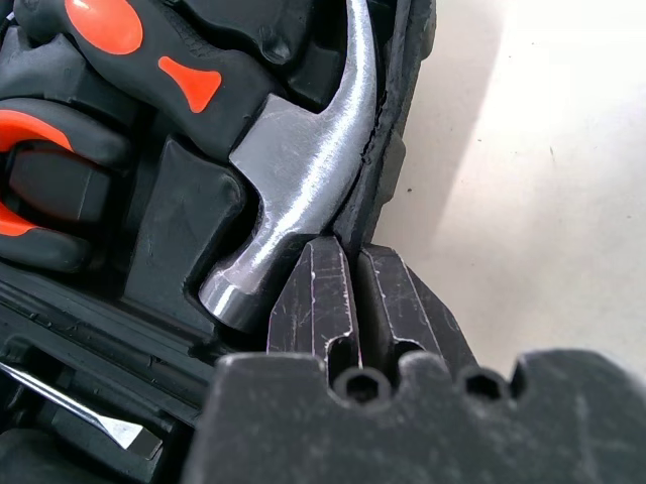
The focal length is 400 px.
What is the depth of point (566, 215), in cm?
11.8
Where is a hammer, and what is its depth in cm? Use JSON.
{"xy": [304, 171], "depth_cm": 9.2}
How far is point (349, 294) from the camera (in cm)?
6.7
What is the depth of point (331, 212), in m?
0.093
